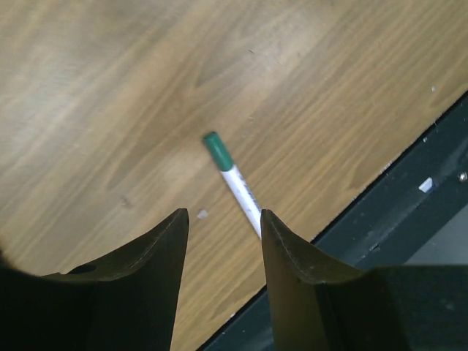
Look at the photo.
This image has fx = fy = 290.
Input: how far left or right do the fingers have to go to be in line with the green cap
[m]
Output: 0.009 m to the left.
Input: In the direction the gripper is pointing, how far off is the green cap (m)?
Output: About 0.073 m.
